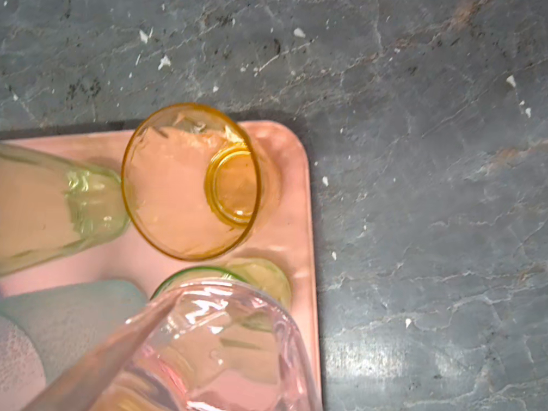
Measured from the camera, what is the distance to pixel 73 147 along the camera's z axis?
0.35 m

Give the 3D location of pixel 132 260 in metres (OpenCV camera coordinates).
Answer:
(-0.120, 0.047, 0.341)

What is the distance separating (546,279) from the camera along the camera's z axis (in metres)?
0.25

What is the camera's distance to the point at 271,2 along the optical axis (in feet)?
0.99

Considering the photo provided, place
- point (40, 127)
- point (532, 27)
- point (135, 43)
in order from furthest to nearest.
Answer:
point (40, 127), point (135, 43), point (532, 27)

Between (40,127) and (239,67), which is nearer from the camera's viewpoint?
(239,67)

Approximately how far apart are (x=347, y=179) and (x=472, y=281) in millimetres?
125

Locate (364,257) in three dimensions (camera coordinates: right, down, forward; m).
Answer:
(0.073, 0.040, 0.287)

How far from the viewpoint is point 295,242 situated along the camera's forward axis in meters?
0.30

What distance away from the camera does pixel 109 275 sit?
349mm

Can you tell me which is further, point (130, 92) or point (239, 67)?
point (130, 92)

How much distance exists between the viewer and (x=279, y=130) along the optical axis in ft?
0.95

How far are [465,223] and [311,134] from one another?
137 millimetres

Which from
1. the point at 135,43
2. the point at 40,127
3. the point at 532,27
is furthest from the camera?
the point at 40,127

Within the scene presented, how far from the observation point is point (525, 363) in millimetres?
252

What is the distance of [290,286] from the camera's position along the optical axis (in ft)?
0.99

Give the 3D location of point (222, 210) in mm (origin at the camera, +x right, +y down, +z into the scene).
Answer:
(-39, 5, 311)

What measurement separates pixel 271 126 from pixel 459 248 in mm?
170

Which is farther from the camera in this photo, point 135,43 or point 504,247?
point 135,43

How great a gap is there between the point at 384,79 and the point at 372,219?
0.10 meters

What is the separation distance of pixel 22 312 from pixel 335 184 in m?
0.22

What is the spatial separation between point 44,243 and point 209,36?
183 millimetres

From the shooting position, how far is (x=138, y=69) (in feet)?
1.09
